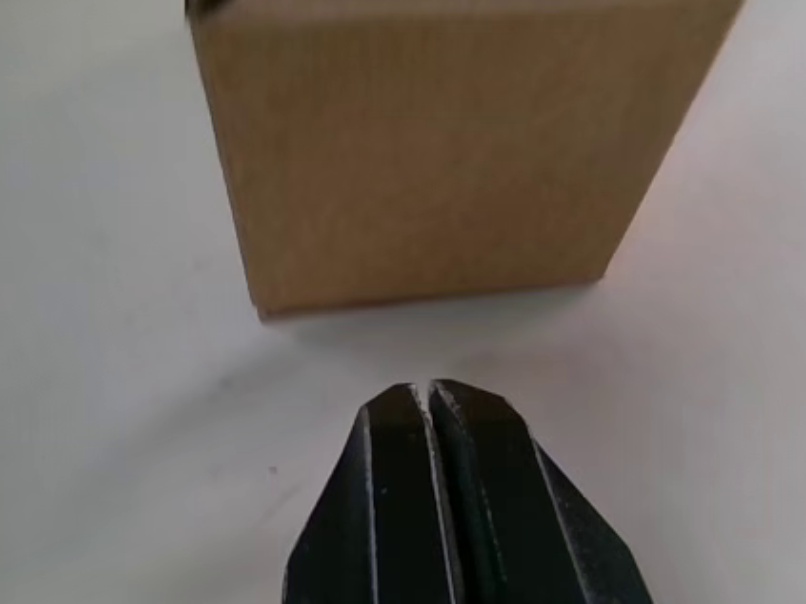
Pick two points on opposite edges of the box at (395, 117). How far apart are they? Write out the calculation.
Actual size ≈ 6.1 cm
Opposite edges: (212, 117), (683, 117)
Size in the image = 683 - 212 = 471 px
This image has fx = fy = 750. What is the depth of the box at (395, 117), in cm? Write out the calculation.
Depth = focal length * actual size / size in the image = 750 * 6.1 / 471 = 9.7 cm
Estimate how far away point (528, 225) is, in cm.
11.8
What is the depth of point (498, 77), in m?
0.089
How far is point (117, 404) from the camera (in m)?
0.130
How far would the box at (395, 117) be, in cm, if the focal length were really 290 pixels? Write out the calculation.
Depth = focal length * actual size / size in the image = 290 * 6.1 / 471 = 3.8 cm
